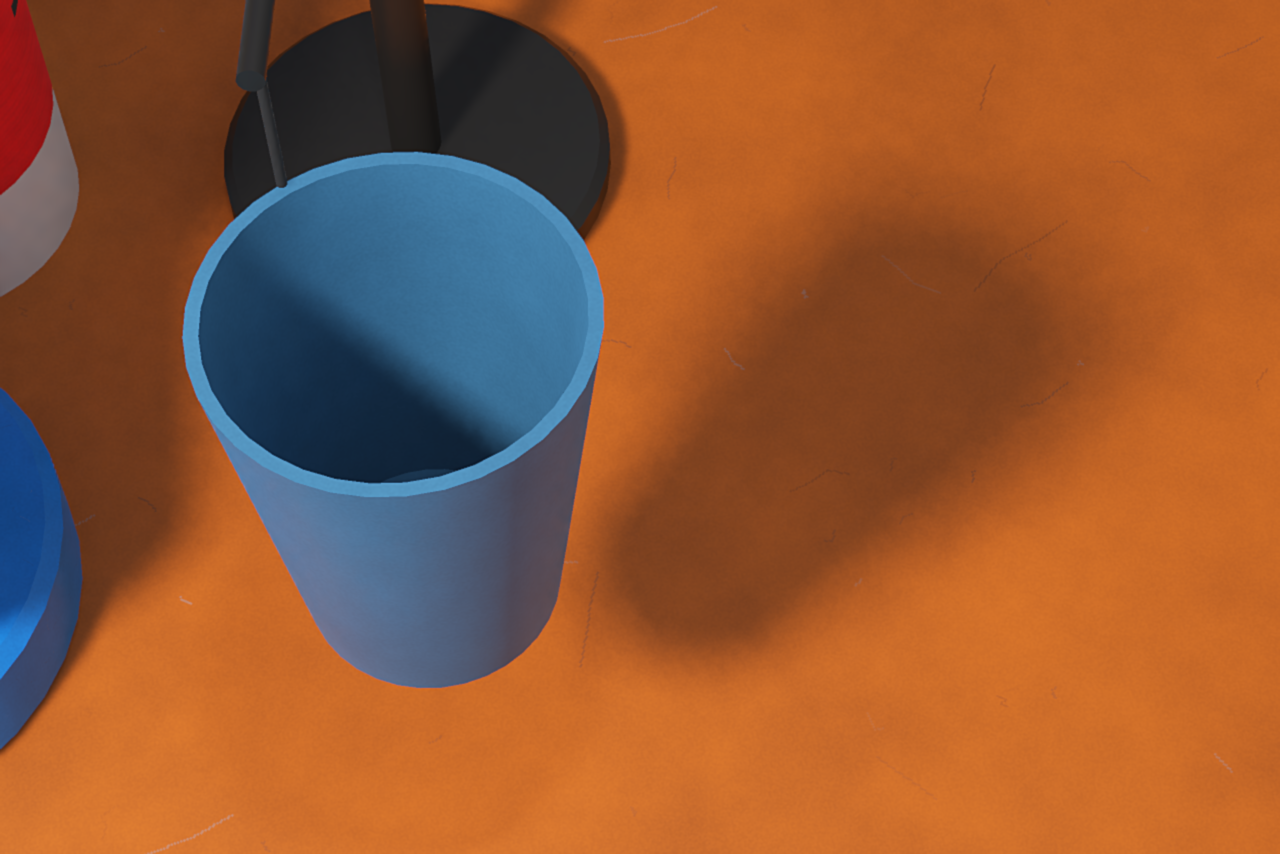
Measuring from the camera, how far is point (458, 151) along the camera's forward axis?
816mm

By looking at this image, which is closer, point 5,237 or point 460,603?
point 460,603

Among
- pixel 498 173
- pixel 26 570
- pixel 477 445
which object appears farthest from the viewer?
pixel 26 570

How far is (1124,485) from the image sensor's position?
76.4 centimetres

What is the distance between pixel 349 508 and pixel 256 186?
12.51 inches

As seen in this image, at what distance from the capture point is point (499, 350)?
58.3 cm

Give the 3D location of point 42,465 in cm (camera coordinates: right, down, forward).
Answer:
(-16.2, 1.0, 73.4)

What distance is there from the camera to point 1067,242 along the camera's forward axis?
31.94 inches

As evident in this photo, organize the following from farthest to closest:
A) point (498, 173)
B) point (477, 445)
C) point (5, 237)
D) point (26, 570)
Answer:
1. point (5, 237)
2. point (26, 570)
3. point (477, 445)
4. point (498, 173)

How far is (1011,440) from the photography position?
2.537 feet

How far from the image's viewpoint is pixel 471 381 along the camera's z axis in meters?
0.595

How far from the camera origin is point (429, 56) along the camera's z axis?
2.570ft

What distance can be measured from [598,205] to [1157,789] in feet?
0.789

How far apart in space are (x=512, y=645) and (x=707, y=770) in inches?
5.61

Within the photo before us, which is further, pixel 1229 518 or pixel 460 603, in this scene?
pixel 1229 518

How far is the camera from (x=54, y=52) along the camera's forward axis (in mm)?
859

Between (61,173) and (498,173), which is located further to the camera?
(61,173)

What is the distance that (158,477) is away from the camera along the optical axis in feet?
2.531

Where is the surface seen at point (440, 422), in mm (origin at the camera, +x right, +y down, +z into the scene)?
(-45, -1, 609)

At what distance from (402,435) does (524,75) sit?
0.247m

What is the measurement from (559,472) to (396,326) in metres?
0.069

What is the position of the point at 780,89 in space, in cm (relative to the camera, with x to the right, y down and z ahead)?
(4.4, -10.5, 84.5)

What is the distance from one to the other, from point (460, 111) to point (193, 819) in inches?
9.31
